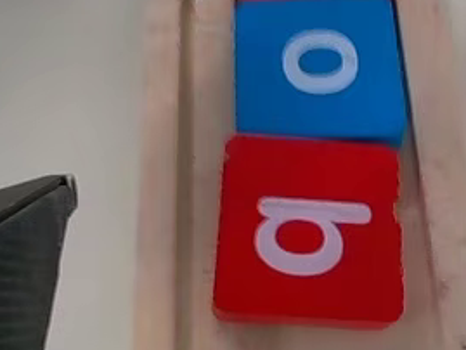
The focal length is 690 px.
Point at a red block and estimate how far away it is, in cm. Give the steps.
Position in the image: (310, 231)
Opposite edges: (306, 322), (320, 141)
Size in the image = √((320 − 306)² + (322 − 141)²) = 182 px
Physical size ≈ 3.4 cm
Depth = focal length × physical size ÷ size in the image = 690 × 3.4 ÷ 182 = 12.9 cm
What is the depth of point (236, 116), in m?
0.14
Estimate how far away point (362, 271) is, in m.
0.12
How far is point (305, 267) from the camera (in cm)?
12.1
